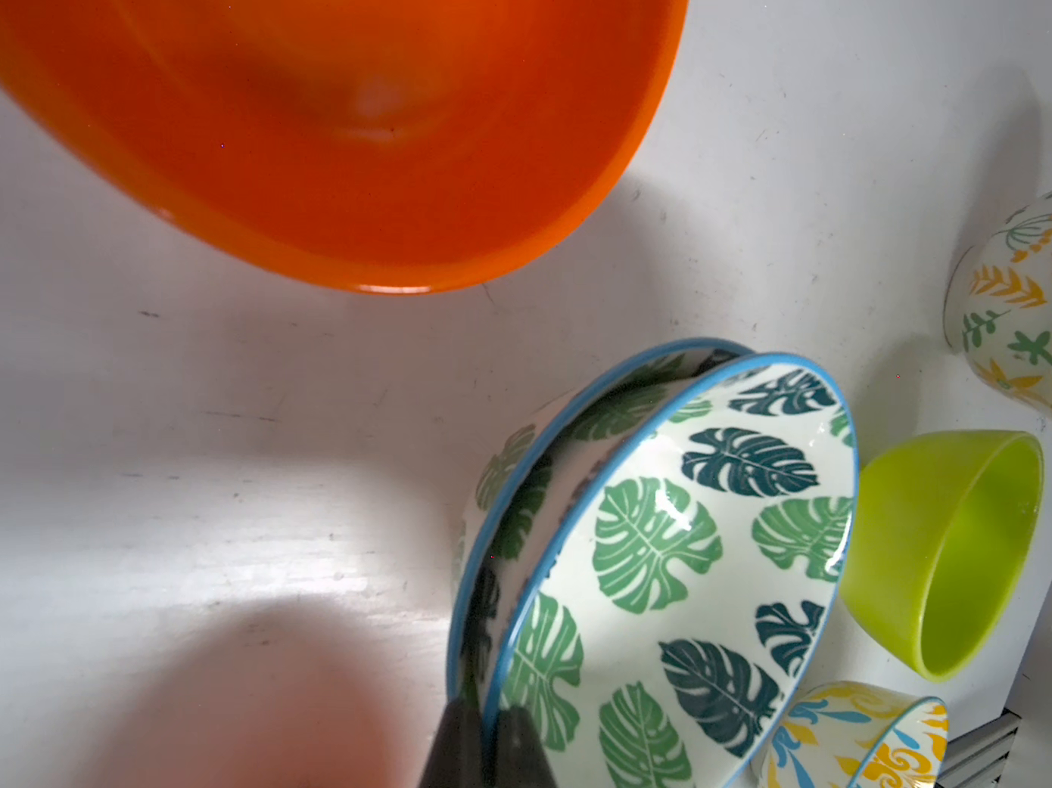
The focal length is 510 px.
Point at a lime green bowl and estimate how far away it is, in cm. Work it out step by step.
Pixel: (947, 512)
Endpoints: (915, 670), (962, 431)
Apparent size = sqrt((962 - 915)^2 + (670 - 431)^2) = 244 px
Real size: about 9.8 cm
Depth = focal length * real size / apparent size = 510 * 9.8 / 244 = 20.5 cm
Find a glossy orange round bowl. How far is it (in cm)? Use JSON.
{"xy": [381, 143], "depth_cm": 10.9}
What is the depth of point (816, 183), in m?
0.20
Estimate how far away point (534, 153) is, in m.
0.10
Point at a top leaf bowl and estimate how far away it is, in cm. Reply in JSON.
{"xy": [669, 615], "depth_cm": 16.8}
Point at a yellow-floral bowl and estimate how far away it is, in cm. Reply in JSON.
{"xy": [851, 764], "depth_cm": 23.0}
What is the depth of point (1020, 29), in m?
0.25
